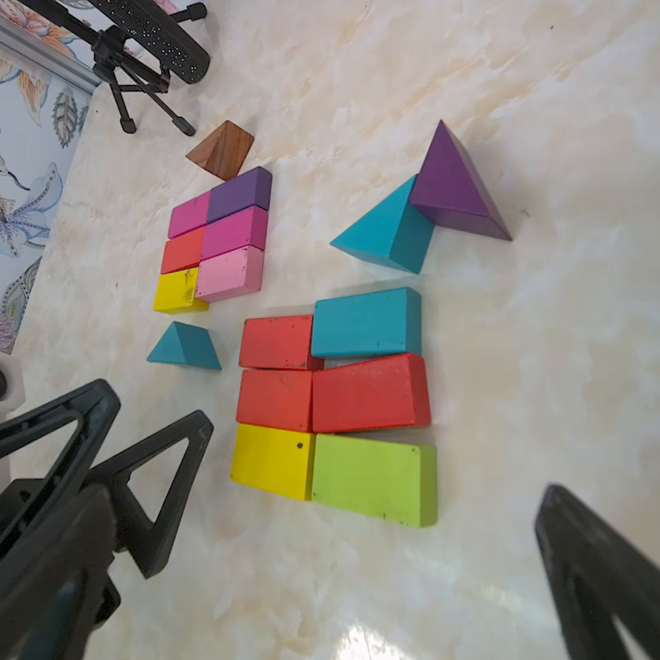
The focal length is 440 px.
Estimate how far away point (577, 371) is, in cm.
18.7
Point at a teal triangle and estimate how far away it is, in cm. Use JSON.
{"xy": [183, 347], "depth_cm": 32.9}
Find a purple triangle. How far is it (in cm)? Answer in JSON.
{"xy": [452, 198], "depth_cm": 21.7}
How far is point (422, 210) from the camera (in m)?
0.234
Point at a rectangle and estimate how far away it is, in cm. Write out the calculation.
Position in the image: (369, 477)
Edge pixels: (313, 474), (436, 487)
Size in pixels = sqrt((436 - 313)^2 + (487 - 474)^2) = 124 px
Real size ≈ 6.4 cm
Distance = focal length * real size / size in pixels = 440 * 6.4 / 124 = 22.7 cm
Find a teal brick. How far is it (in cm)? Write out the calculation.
Position in the image: (369, 323)
Edge pixels: (365, 294), (367, 355)
Size in pixels = sqrt((367 - 365)^2 + (355 - 294)^2) = 61 px
Real size ≈ 3.2 cm
Distance = focal length * real size / size in pixels = 440 * 3.2 / 61 = 23.1 cm
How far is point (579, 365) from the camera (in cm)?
18.7
